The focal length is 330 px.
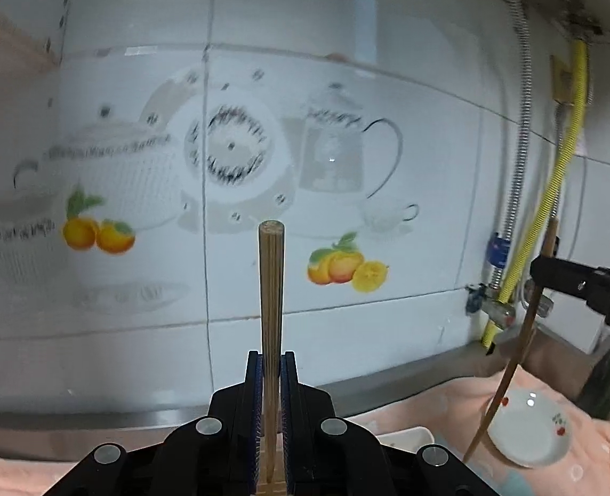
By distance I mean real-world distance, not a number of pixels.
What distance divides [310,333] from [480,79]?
0.38 m

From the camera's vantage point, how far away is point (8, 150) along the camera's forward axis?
0.18m

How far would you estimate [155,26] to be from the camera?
0.20 meters

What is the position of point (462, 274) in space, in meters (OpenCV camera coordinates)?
(0.221, 0.032, 0.423)

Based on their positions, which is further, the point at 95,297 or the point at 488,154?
the point at 488,154

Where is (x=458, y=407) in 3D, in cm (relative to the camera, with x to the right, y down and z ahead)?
(26.8, 26.1, 46.6)

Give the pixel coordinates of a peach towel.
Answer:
[589,446]

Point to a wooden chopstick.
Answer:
(271,285)

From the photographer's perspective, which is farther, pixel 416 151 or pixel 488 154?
pixel 488 154

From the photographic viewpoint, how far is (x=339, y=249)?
0.33 m

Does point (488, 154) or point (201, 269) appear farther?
point (488, 154)

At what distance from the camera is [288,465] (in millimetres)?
66

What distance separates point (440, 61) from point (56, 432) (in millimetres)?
596

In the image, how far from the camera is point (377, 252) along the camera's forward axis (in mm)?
351

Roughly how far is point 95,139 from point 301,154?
0.18 meters

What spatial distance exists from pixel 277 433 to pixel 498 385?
1.743ft

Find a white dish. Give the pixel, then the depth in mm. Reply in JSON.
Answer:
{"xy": [530, 438], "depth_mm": 388}

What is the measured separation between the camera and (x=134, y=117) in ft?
0.72

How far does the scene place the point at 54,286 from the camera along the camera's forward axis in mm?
228

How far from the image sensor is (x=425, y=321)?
0.42 metres
